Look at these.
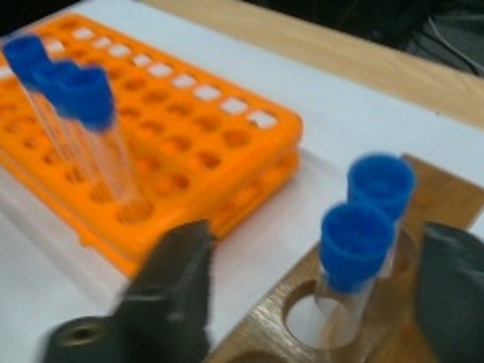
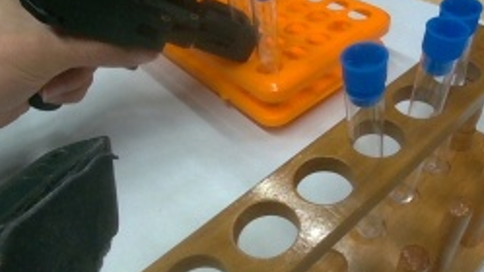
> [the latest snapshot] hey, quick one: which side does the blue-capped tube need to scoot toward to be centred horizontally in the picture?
left
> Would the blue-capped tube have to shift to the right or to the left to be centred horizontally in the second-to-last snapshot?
right
